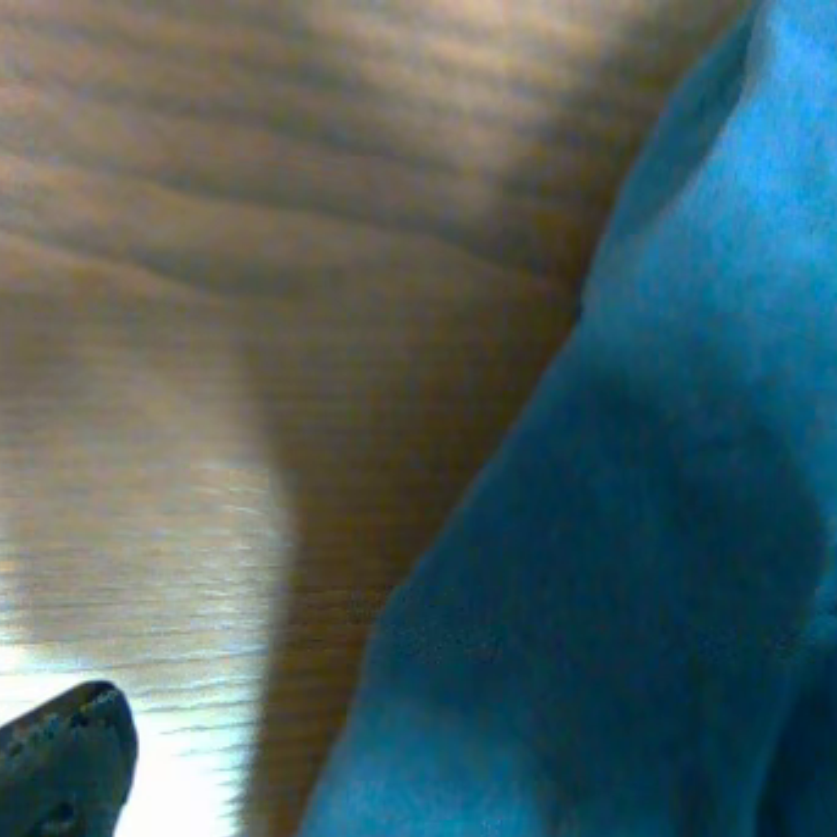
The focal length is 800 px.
Check whether the end effector's approach axis comes within 0.018 m of the blue cloth @ x=723, y=550.
no
